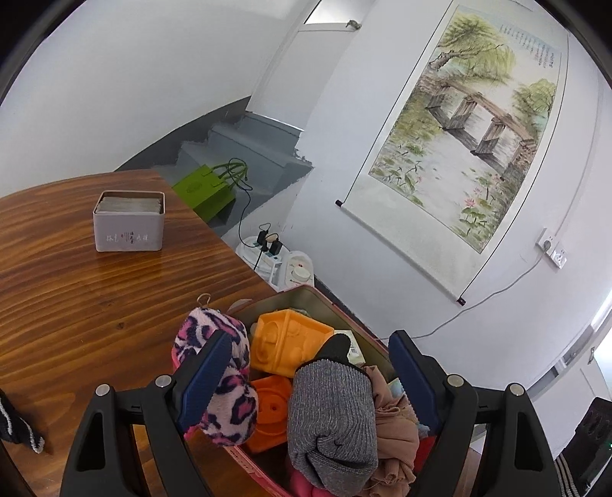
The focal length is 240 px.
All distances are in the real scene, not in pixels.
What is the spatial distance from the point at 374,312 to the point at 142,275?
43.32 inches

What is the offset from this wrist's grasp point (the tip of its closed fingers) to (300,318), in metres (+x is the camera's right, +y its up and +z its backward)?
(-0.008, -0.006, -0.061)

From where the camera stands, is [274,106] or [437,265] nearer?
[437,265]

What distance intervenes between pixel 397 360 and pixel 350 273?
114.2cm

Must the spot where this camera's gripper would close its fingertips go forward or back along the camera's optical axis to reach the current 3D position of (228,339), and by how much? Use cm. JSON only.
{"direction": "back", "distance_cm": 3.0}

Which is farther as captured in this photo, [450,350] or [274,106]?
[274,106]

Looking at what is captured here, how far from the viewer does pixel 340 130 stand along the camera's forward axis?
1096 millimetres

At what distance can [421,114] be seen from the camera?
820 mm

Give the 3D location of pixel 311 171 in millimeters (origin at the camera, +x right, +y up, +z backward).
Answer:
(9, 559, -1270)

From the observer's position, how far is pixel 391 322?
1.119 metres

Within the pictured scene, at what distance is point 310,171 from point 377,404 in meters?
1.307

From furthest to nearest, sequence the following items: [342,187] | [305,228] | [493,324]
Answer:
[305,228] > [342,187] > [493,324]

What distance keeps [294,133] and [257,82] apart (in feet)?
2.375

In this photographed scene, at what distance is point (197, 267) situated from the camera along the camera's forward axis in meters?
0.302

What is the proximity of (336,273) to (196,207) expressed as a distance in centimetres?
79.0

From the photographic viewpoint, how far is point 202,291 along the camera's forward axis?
275 millimetres

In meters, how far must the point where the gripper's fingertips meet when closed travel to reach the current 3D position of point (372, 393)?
0.074

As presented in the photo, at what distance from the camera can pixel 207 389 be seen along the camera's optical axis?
7.5 centimetres

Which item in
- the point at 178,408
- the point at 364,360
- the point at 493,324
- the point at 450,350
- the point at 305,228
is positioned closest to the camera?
the point at 178,408

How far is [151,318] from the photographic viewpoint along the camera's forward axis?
0.685ft

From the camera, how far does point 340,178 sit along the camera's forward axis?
116.0 centimetres

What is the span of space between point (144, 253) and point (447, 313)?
1.097 metres

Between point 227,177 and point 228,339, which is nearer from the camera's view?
point 228,339

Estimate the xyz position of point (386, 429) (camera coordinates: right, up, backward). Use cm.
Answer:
(5.4, -11.4, -13.3)

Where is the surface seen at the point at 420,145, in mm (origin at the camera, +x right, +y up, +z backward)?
(496, 554, -870)

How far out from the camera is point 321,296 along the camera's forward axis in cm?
27.0

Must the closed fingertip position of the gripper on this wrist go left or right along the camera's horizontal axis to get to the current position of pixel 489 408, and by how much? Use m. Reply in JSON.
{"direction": "right", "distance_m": 0.061}
